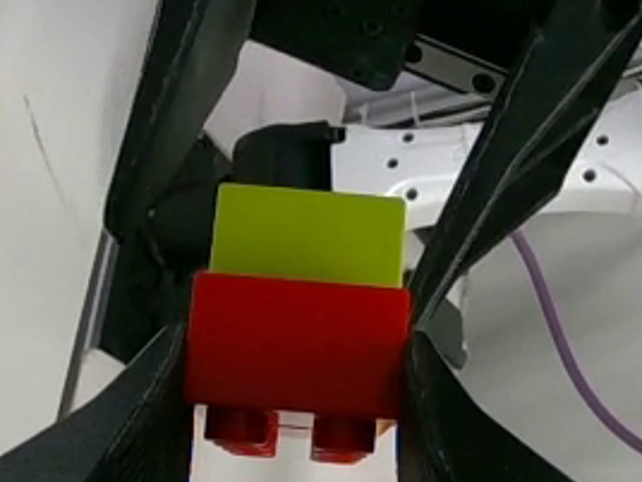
[request] farther from camera: the red lego at (x=298, y=346) than the spot at pixel (x=636, y=221)? Yes or no?
[reply] No
[request] Pick the nearer of the yellow-green lego at (x=310, y=233) and the spot at pixel (x=470, y=248).
[reply] The yellow-green lego at (x=310, y=233)
[request] Depth-wise, which is further back, the spot at pixel (x=473, y=348) or the spot at pixel (x=331, y=15)?
[reply] The spot at pixel (x=473, y=348)
[request] How far does the spot at pixel (x=542, y=236) lie from the point of view of this shot (metres)?
[reply] Approximately 1.314 metres
[request] Work out how far the spot at pixel (x=341, y=380) is from the camera's viewpoint. Report lengths in metres.
[reply] Approximately 0.134 metres
